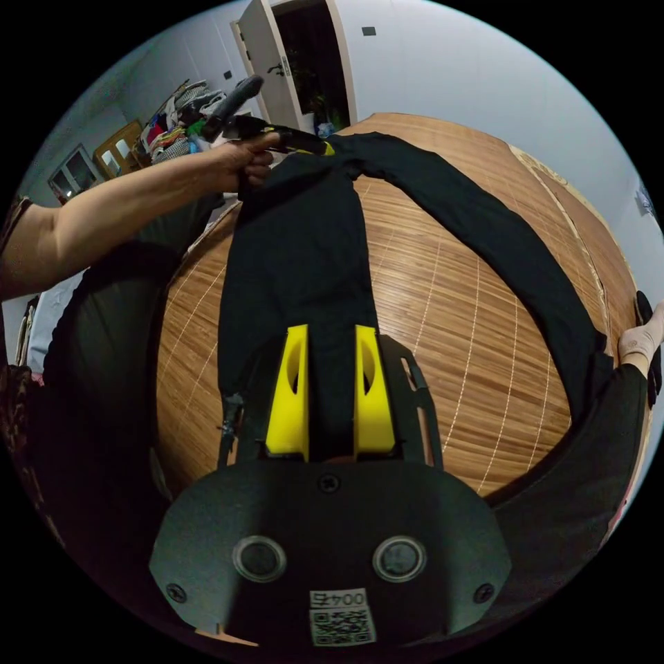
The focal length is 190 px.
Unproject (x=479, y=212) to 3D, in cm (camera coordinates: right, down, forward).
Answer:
(41.7, -35.7, 39.0)

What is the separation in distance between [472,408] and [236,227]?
70.0 centimetres

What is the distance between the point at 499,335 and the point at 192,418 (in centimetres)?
61.5

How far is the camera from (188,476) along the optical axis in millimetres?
274

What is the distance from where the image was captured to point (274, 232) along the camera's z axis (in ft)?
1.41

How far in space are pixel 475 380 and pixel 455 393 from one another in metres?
0.04

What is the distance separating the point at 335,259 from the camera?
1.228 feet

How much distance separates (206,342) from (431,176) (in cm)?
83.1

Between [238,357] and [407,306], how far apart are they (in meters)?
0.32

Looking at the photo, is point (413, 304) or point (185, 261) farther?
point (185, 261)

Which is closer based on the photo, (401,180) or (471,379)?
(471,379)

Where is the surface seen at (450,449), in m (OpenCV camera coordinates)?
(0.185, 0.176, 0.244)

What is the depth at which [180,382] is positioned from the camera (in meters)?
0.34

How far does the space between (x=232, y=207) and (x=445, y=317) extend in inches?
27.87

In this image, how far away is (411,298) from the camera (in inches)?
13.28

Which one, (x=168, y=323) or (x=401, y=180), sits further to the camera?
(x=401, y=180)

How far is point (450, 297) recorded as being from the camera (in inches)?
12.81

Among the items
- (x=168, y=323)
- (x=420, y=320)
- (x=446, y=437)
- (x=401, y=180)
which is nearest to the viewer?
(x=446, y=437)

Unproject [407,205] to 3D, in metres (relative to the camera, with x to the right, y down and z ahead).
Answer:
(0.200, -0.358, 0.434)

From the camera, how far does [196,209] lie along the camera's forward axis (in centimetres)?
56.9

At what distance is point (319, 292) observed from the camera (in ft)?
1.16

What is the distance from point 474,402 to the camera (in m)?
0.26

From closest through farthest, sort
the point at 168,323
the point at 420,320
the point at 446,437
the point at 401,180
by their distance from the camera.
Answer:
1. the point at 446,437
2. the point at 420,320
3. the point at 168,323
4. the point at 401,180
